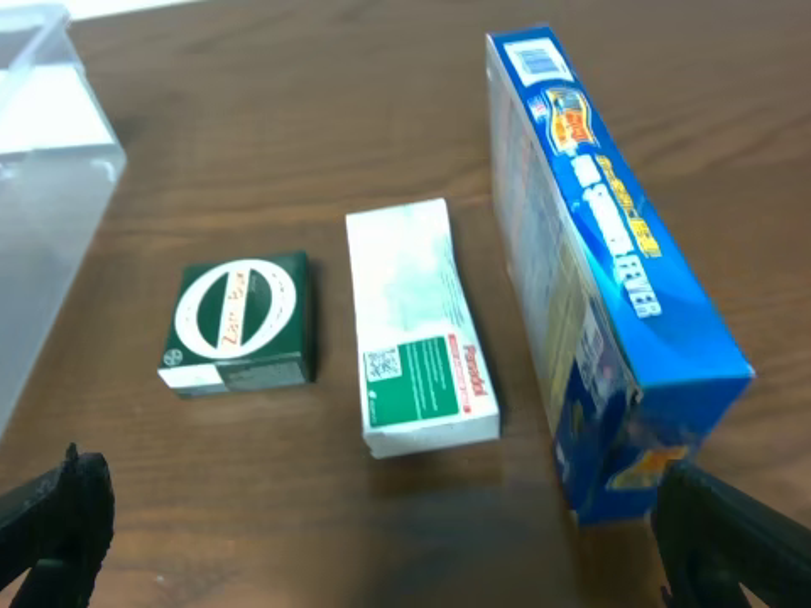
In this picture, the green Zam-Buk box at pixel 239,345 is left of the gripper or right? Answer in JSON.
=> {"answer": "left"}
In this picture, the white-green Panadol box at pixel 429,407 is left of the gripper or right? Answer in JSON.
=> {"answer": "right"}
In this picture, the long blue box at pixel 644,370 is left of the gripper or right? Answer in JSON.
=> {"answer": "right"}
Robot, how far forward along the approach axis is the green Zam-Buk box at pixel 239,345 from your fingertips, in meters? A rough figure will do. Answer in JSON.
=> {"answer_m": 0.13}
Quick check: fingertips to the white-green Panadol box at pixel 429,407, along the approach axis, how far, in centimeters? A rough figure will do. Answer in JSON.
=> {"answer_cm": 10}
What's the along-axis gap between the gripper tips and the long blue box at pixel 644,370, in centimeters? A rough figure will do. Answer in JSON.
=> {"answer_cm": 3}
